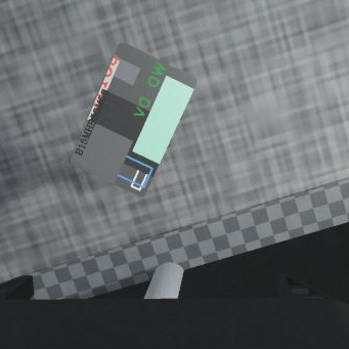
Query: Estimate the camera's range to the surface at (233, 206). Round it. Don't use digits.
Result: twenty-five centimetres
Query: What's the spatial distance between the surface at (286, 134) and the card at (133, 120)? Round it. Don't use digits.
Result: ten centimetres
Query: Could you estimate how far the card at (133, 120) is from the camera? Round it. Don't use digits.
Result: twenty-five centimetres
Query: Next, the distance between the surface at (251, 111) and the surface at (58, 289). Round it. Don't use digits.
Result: one hundred centimetres
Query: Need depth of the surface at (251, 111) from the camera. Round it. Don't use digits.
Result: twenty-four centimetres
